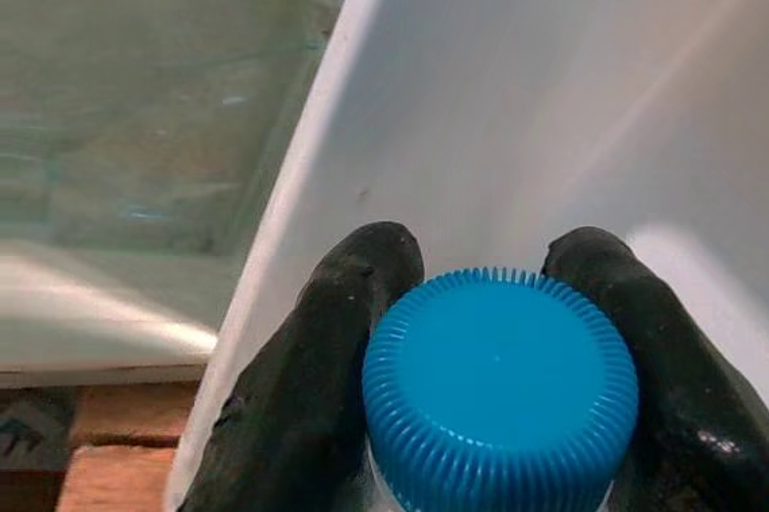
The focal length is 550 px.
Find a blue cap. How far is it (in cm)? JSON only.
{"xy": [502, 395], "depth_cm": 6.1}
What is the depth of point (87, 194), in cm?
35.2
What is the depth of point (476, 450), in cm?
5.7
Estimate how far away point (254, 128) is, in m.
0.34
